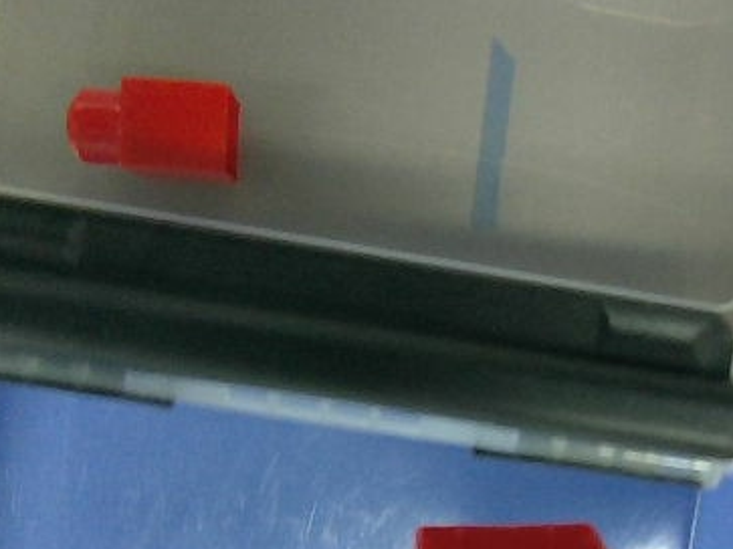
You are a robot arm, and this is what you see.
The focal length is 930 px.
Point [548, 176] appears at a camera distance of 370 millimetres.
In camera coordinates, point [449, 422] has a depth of 201 millimetres.
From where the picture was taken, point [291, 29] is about 374 millimetres away.
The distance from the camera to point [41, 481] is 368 millimetres.
